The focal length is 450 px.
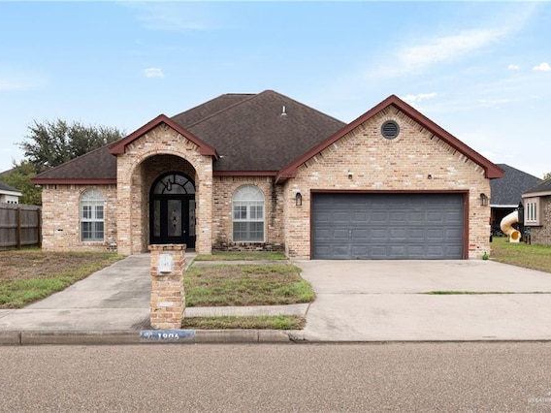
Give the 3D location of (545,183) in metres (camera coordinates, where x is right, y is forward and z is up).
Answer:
(15.76, 26.51, 1.33)

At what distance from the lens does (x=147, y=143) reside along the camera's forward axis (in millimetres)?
16501

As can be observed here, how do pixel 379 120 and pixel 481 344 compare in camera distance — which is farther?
pixel 379 120

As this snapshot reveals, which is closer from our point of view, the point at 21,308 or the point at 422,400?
the point at 422,400

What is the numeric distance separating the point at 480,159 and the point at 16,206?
18.9m

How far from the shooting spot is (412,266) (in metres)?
13.9

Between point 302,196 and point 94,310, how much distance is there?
29.2ft

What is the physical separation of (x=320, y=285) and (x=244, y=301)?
8.29ft

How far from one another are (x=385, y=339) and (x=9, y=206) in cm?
1840

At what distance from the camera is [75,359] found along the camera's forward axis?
556cm

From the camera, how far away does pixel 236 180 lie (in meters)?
17.9

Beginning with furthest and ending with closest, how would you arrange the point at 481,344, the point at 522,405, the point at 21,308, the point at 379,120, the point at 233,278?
the point at 379,120
the point at 233,278
the point at 21,308
the point at 481,344
the point at 522,405

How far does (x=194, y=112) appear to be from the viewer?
79.0 ft

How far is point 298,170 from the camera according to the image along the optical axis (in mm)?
15458

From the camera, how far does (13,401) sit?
4269 millimetres

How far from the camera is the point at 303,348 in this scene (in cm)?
602

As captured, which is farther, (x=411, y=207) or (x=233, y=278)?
(x=411, y=207)

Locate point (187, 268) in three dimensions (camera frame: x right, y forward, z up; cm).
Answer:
(-255, 1312, -179)

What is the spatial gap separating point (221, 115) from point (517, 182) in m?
27.5

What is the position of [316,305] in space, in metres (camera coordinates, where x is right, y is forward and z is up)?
(0.74, 8.18, -1.80)

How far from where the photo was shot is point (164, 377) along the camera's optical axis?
4.89 meters

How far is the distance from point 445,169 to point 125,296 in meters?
11.4

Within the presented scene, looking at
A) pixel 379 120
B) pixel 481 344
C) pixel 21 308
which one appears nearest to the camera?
pixel 481 344
